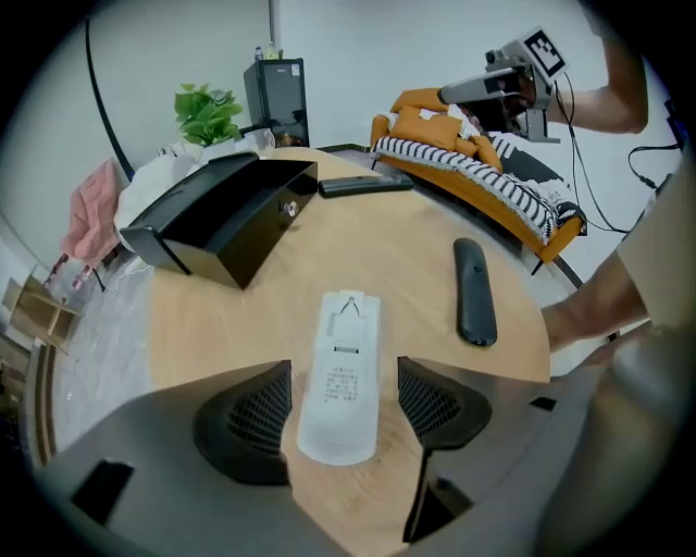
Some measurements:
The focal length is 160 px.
- I'd like the distance from the camera to the white remote at (343, 370). Answer in cm.
- 8.9 cm
- So how far is the white remote at (343, 370) from the spot at (446, 198)? Answer in cm.
- 168.4 cm
- How much distance separates the camera from the spot at (418, 305)? Answer in cm.
- 16.1 cm
